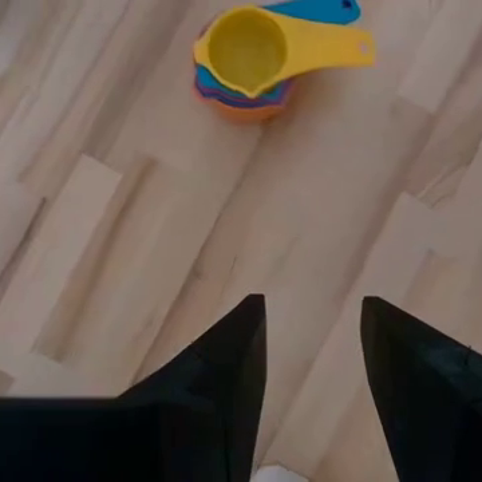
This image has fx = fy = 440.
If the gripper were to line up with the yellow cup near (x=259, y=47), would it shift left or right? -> left
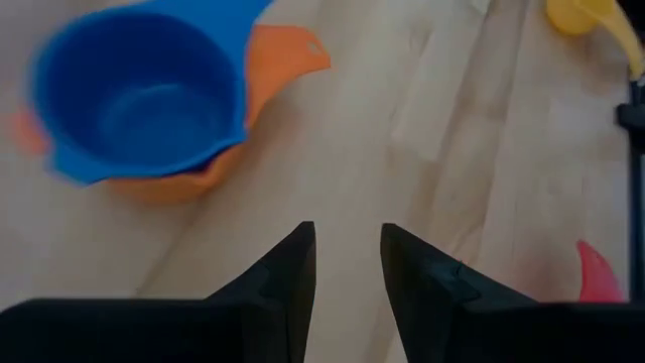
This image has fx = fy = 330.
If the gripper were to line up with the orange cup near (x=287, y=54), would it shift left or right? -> left
